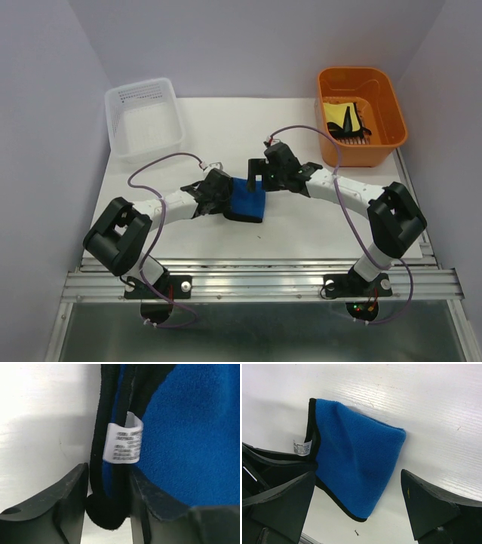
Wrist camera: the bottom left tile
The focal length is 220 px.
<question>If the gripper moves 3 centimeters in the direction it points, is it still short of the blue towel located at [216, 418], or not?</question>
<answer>no</answer>
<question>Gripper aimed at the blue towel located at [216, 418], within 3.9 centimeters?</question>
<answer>no</answer>
